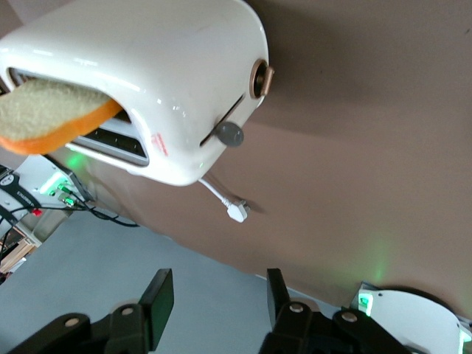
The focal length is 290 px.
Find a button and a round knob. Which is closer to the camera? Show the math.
Button: at (229, 133), depth ≈ 23.1 cm
Round knob: at (259, 77), depth ≈ 28.7 cm
Comparison: 23.1 < 28.7
Closer to the camera: button
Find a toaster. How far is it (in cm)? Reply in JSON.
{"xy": [148, 74], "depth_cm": 19.8}
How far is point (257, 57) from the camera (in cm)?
27.7
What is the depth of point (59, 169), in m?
0.865
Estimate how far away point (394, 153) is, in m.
0.330
